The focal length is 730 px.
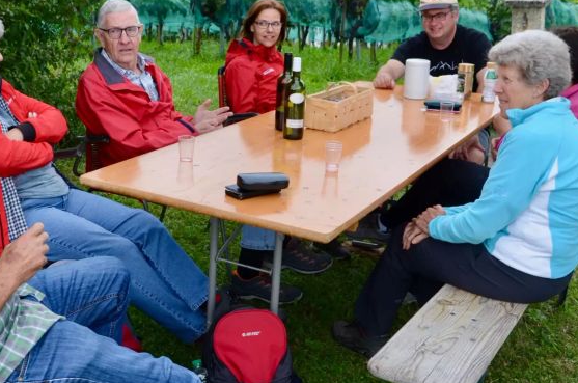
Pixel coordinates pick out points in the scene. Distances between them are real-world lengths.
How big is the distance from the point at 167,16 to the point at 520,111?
24.8 feet

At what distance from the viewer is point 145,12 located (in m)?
8.84

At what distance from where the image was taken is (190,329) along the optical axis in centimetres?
277

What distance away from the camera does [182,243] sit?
3.99m

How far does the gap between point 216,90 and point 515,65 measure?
500cm

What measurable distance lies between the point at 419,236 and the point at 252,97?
1546mm

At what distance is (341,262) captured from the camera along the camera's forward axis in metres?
3.93

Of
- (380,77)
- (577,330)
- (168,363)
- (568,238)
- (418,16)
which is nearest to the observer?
(168,363)

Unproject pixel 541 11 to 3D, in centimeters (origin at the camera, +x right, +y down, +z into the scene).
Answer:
(265, -190, 786)

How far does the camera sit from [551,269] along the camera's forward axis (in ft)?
8.08

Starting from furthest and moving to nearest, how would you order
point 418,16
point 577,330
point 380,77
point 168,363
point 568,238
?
1. point 418,16
2. point 380,77
3. point 577,330
4. point 568,238
5. point 168,363

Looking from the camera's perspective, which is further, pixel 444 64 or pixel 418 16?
pixel 418 16

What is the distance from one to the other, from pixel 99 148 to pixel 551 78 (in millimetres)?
1896

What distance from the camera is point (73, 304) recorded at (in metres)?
2.16

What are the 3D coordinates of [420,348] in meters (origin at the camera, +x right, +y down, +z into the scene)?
(0.37, 0.44, 2.11)

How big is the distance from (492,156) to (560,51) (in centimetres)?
206

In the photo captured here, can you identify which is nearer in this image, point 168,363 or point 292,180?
point 168,363

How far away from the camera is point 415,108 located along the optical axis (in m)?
3.76

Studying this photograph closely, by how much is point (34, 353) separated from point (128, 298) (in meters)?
0.56

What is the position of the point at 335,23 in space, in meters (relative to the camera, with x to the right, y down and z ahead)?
(0.62, -2.24, 9.68)

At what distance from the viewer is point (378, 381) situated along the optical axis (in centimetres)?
288

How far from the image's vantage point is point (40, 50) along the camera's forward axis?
454cm
